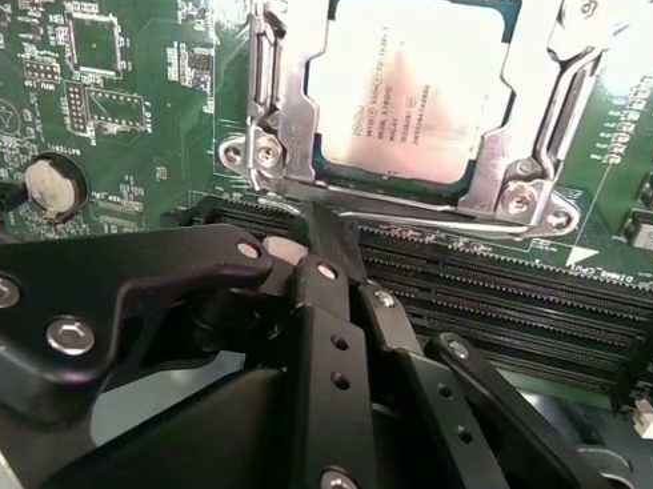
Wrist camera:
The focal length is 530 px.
Q: How do the round coin battery at (55,188) and the cpu at (411,85) compare, which is closer to the camera?
A: Looking at the round coin battery at (55,188) and the cpu at (411,85), the camera sits closer to the cpu.
Q: Which one's nearer, pixel (477,127) or pixel (139,120)?
A: Of pixel (477,127) and pixel (139,120), the shallower in depth is pixel (477,127).
Q: I want to know how far the cpu at (411,85) is from the round coin battery at (55,188).
A: Straight-line distance, the cpu at (411,85) to the round coin battery at (55,188): 4.9 in.
Q: How far is the green motherboard at (129,25) from where the picture was taken?
A: Measured from the camera, the green motherboard at (129,25) is 5.9 in away.
Q: Camera distance of pixel (581,391)?
A: Relative to the camera, pixel (581,391) sits at a depth of 6.8 in.
